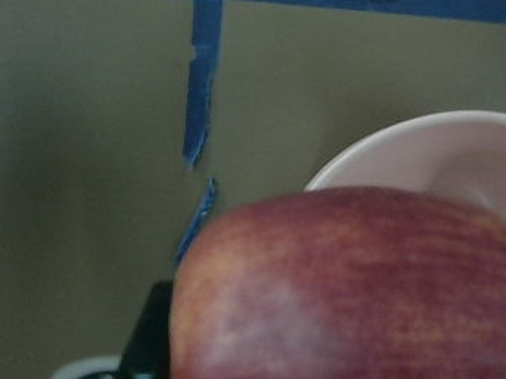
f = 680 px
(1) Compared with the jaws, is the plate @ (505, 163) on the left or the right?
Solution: Right.
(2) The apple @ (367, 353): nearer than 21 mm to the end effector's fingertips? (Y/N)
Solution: N.
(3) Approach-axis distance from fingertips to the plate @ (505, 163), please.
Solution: Still 3.0 in.
